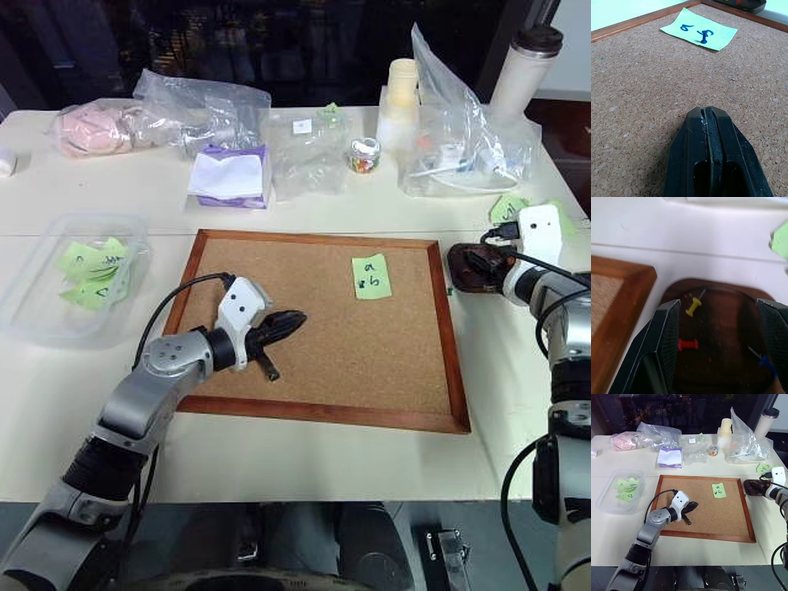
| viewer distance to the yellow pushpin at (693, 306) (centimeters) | 13 |
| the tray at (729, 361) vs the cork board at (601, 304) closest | tray |
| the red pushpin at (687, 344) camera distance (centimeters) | 11 |
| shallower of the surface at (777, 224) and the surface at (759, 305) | surface at (759, 305) |
